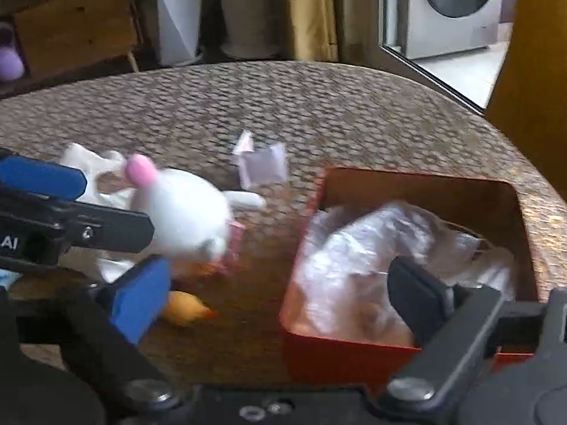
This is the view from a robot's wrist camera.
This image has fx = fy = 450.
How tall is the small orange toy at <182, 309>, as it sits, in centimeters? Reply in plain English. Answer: I'd say 3 centimetres.
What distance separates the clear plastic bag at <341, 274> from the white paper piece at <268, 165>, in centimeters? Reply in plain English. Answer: Somewhere around 17 centimetres.
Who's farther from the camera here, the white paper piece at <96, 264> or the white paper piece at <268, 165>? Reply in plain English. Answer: The white paper piece at <268, 165>.
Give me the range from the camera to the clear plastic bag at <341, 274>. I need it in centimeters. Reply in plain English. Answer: I'd estimate 32 centimetres.
